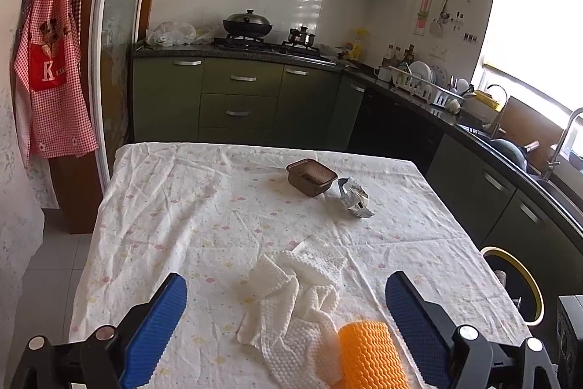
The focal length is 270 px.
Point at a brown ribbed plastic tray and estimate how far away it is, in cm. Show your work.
Pixel: (313, 178)
Opposite edges: (291, 163), (328, 189)
Size in pixels = sqrt((328 - 291)^2 + (189 - 163)^2) = 45 px
True size: about 7.7 cm
Depth = focal length * true size / size in pixels = 270 * 7.7 / 45 = 46.2 cm
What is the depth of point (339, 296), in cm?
27.9
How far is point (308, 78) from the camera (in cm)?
153.0
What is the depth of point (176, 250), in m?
0.29
